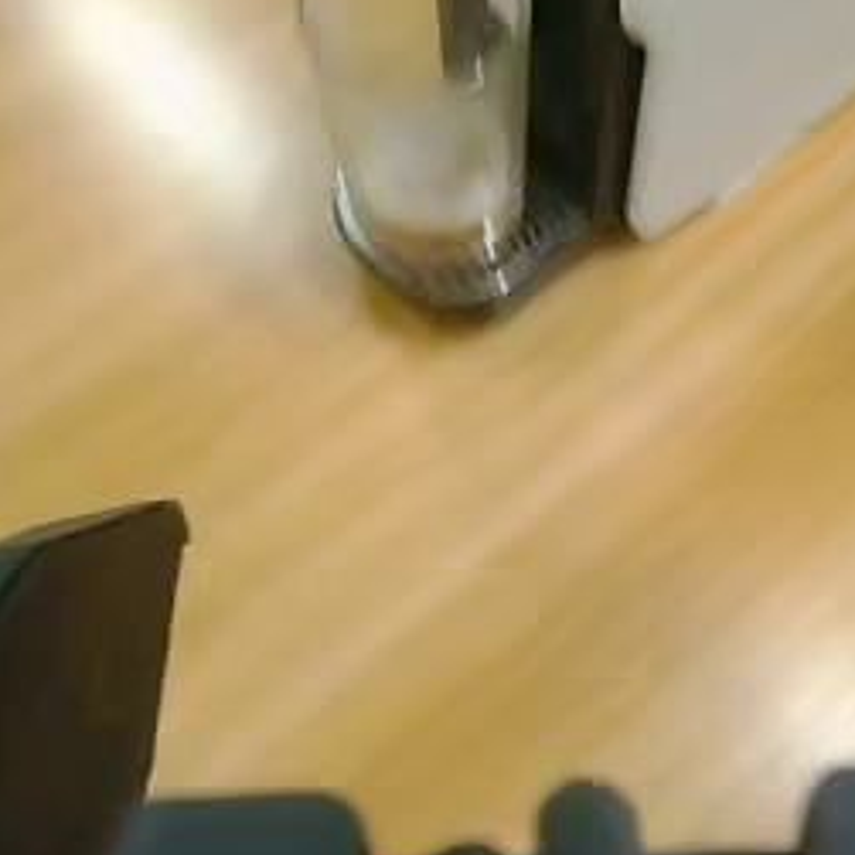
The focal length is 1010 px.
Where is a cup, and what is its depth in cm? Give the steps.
Position in the image: (413, 11)
Opposite edges: (325, 113), (526, 75)
Span in the image = √((526 - 325)² + (113 - 75)²) = 205 px
True span ≈ 6.4 cm
Depth = focal length × true span / span in the image = 1010 × 6.4 / 205 = 31.5 cm
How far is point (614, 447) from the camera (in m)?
0.379
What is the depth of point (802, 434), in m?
0.384
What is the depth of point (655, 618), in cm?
35.4
